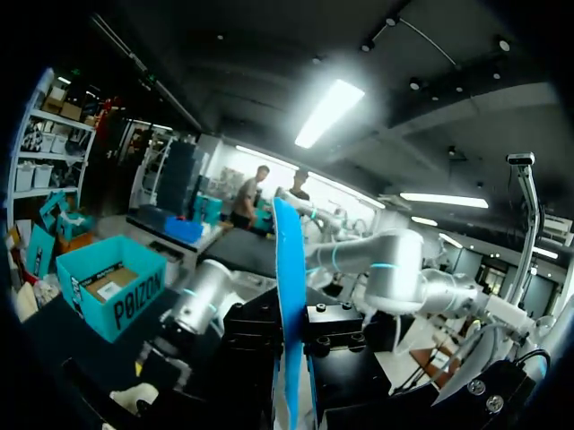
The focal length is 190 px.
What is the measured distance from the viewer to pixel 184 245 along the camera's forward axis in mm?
1301

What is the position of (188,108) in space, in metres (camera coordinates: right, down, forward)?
(-2.341, -2.528, 3.283)

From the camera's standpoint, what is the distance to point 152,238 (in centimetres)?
121.6

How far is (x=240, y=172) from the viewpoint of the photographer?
5057mm

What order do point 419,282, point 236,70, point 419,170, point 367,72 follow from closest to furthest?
point 419,282
point 367,72
point 236,70
point 419,170

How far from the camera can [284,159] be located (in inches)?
191.20

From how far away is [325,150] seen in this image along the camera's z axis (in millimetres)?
4462

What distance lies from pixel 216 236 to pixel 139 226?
0.816 metres

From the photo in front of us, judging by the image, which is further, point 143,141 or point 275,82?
point 143,141

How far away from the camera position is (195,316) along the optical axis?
1.164 feet

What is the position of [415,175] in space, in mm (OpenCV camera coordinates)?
(2744, -1005, 3492)

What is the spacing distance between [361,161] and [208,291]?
15.143 ft

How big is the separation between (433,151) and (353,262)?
333.5cm

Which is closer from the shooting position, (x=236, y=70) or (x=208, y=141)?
(x=236, y=70)

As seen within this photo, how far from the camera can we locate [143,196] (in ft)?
10.746

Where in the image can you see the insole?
(290, 305)

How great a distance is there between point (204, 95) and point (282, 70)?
2.353m

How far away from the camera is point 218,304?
16.94 inches
